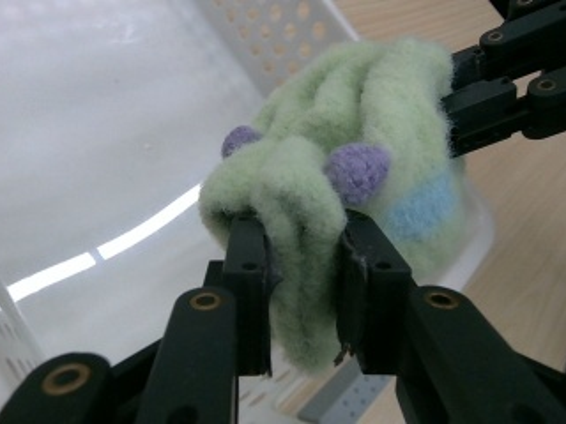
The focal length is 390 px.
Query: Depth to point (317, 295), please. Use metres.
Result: Somewhere near 0.091 metres.
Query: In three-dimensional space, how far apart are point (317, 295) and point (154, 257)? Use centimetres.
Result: Somewhere around 13.3 centimetres.
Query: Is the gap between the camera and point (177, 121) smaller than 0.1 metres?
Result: No.
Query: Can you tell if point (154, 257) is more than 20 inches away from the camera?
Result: No.
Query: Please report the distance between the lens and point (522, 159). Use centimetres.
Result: The camera is 40.4 centimetres from point (522, 159).
